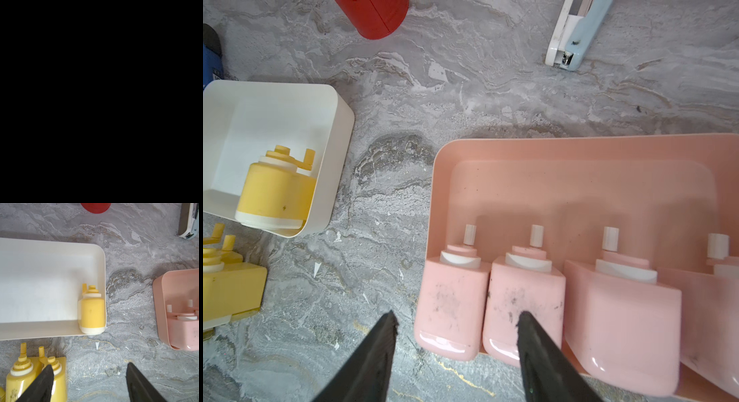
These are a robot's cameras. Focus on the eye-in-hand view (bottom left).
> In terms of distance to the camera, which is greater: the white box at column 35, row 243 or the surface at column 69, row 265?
surface at column 69, row 265
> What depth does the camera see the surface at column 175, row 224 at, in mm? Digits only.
350
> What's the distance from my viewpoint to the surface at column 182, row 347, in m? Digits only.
0.264
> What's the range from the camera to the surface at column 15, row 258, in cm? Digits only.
23.8
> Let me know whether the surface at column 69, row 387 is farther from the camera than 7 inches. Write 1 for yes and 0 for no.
1
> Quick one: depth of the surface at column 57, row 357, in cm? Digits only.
26.0
